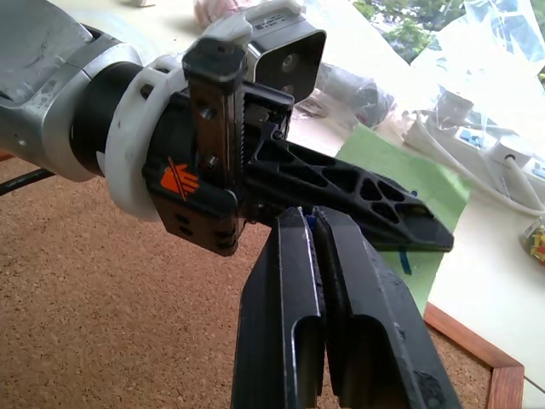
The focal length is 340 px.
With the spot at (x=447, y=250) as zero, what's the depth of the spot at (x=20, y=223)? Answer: Approx. 97mm.
